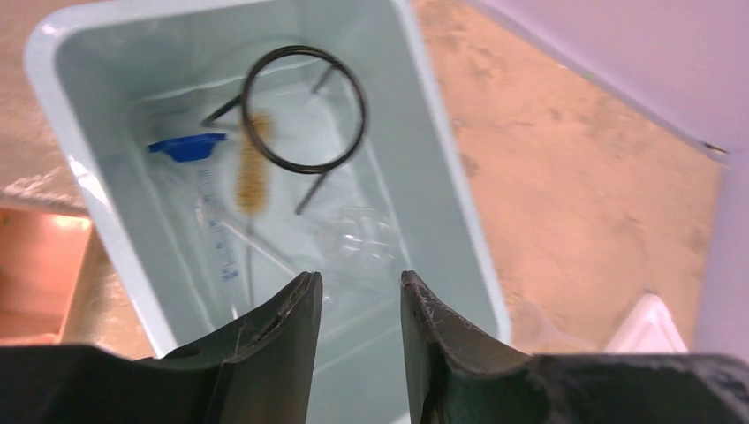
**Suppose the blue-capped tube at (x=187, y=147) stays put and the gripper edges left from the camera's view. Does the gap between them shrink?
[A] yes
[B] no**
[A]

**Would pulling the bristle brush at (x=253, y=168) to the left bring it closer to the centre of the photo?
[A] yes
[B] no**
[B]

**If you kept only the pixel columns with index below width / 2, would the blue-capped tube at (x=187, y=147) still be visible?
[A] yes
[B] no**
[A]

